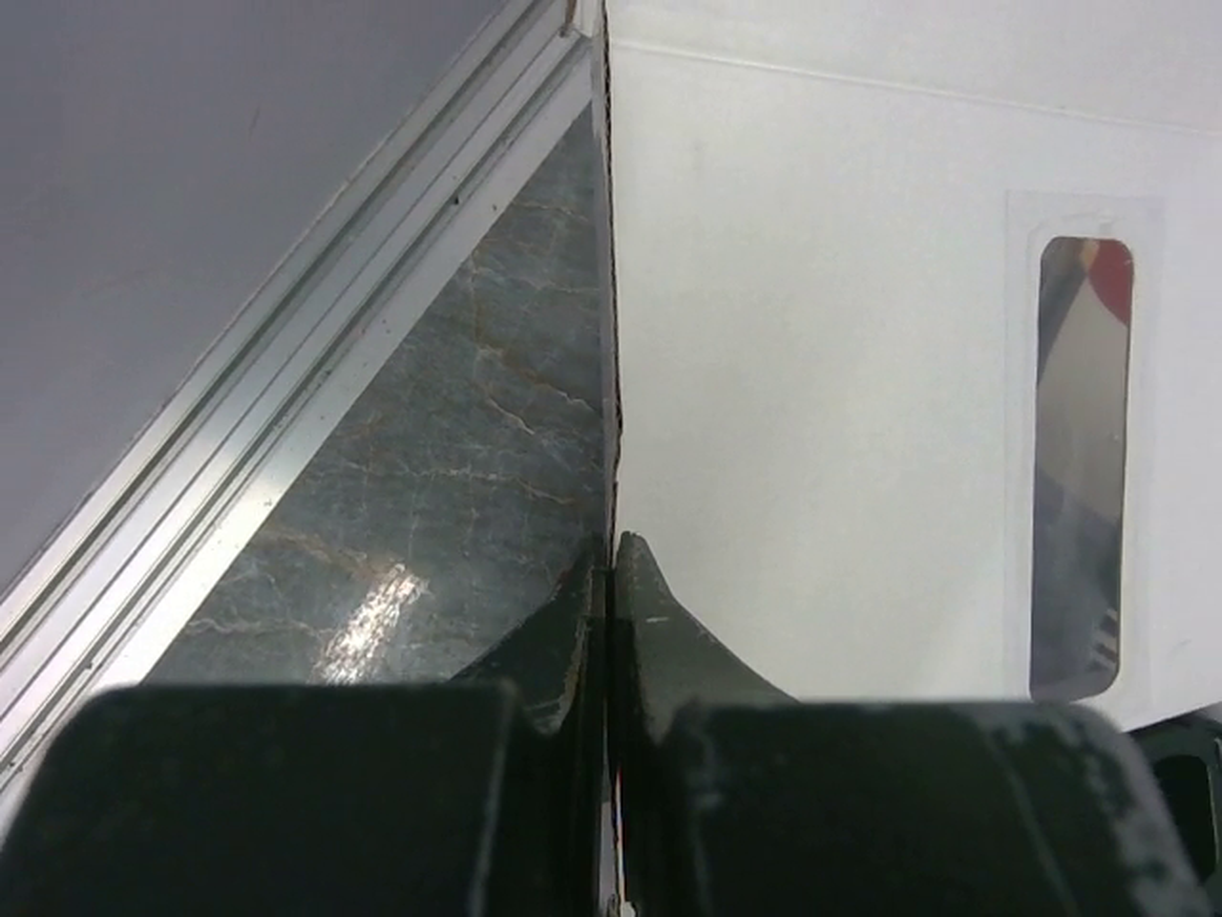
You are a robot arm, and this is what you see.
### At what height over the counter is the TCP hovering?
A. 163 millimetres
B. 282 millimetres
A

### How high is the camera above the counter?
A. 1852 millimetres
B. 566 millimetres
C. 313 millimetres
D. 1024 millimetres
C

